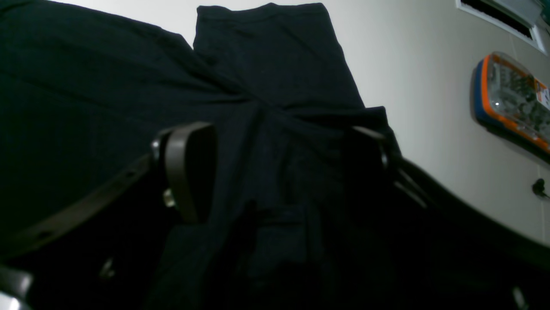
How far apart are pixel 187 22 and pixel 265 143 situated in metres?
0.18

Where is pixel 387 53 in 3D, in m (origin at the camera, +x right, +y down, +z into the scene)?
(0.156, -0.142, 0.327)

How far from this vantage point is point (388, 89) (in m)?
0.31

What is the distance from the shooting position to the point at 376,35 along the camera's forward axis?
13.06 inches

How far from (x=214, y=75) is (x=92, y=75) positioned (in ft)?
0.41

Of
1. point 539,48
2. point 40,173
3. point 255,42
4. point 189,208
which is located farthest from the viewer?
point 539,48

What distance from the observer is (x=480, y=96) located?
313mm

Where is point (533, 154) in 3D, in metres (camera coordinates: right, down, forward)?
(0.366, -0.001, 0.328)

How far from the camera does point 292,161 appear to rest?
25.4 centimetres

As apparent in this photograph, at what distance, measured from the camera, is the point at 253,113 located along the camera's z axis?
0.26 m

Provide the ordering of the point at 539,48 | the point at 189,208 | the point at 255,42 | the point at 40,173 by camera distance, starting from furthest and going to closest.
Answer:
1. the point at 539,48
2. the point at 255,42
3. the point at 40,173
4. the point at 189,208

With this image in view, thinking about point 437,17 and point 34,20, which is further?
point 437,17

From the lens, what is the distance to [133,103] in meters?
0.24

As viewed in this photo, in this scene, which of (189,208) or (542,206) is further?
(542,206)

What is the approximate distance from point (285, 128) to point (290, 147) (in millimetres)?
22

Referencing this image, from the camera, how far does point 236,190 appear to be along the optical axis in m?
0.24

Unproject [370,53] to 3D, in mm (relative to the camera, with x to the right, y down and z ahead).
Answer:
(129, -138, 320)

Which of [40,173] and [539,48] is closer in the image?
[40,173]

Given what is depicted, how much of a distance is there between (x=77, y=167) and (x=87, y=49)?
0.13 metres

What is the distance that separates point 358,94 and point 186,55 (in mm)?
209

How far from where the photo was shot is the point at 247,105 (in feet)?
0.86

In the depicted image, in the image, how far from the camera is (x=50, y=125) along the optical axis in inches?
8.74

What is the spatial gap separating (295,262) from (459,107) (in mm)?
308
